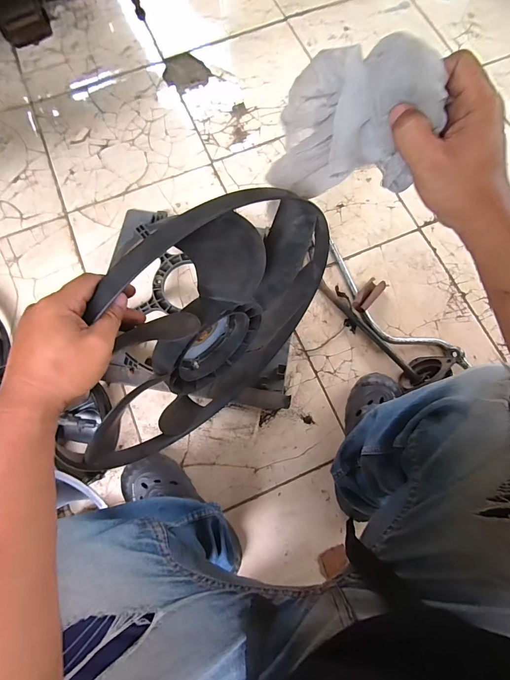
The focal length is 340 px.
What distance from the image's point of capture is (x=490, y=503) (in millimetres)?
299

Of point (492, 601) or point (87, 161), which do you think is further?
point (87, 161)

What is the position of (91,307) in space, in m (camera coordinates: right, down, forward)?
(-0.139, -0.028, 0.291)

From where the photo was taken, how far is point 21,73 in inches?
36.67

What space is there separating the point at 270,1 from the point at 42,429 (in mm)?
1286

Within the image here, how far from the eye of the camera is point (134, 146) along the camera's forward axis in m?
0.906

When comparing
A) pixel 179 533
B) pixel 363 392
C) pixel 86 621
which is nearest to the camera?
pixel 86 621

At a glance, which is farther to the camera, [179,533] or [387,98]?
[179,533]

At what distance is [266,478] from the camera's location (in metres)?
0.702

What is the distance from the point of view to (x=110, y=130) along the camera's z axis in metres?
0.911

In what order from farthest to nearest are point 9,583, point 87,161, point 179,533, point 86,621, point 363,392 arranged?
point 87,161
point 363,392
point 179,533
point 86,621
point 9,583

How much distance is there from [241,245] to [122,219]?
23.56 inches

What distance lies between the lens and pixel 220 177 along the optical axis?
889mm

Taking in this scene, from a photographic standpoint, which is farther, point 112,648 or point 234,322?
point 234,322

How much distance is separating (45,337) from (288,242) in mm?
324

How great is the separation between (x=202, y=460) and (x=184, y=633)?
432 millimetres

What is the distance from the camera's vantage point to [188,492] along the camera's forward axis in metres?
0.671

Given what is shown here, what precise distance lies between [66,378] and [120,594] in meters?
0.179

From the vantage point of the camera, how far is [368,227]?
2.769 feet

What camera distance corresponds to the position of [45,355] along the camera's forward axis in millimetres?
255

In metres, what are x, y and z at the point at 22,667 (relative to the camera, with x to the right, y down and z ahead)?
(-0.143, 0.201, 0.209)

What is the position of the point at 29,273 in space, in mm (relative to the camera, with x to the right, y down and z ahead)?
(-540, -160, 817)

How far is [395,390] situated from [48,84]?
46.67 inches
